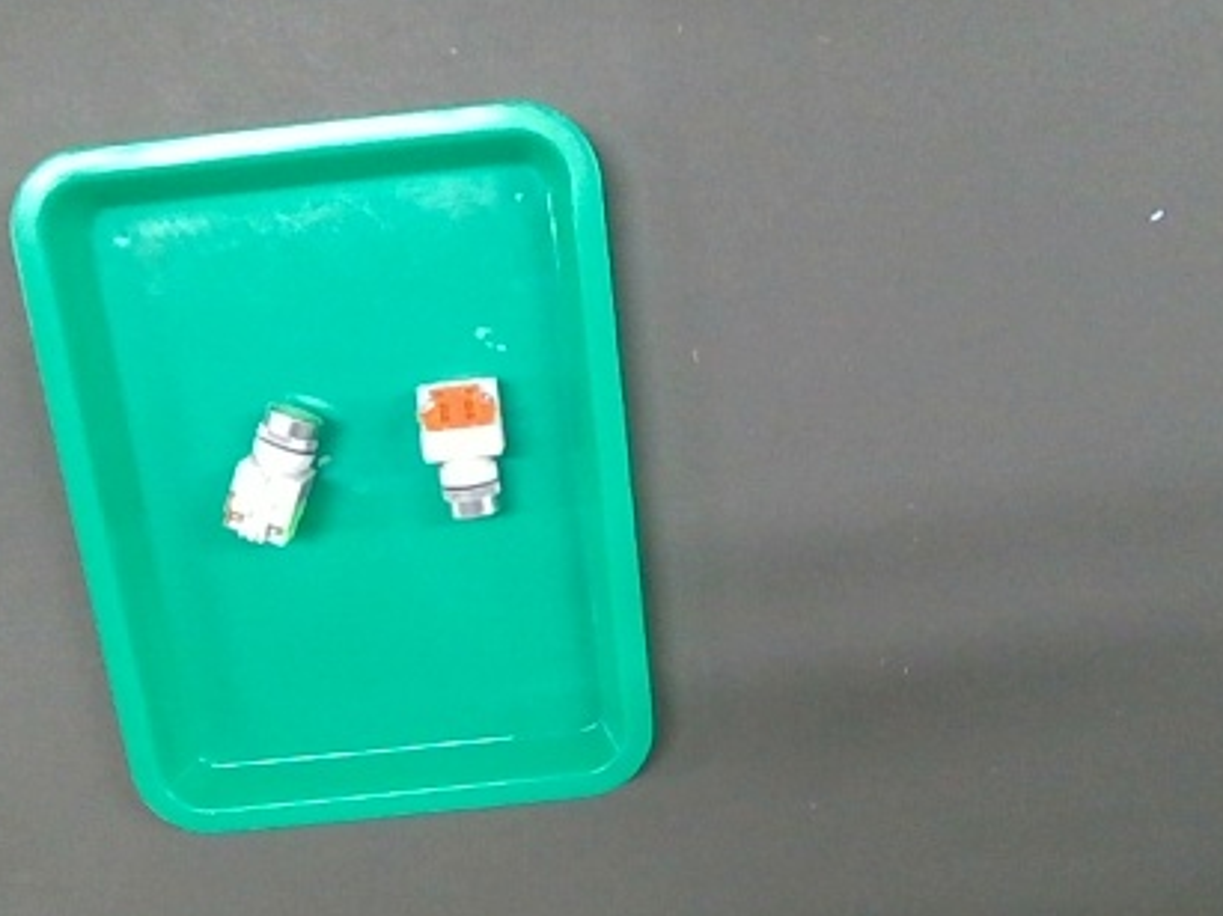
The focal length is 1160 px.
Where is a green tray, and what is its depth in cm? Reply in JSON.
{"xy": [412, 658], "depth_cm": 59.3}
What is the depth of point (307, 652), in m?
0.592
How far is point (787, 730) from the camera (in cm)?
60.8
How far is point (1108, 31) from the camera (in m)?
0.520
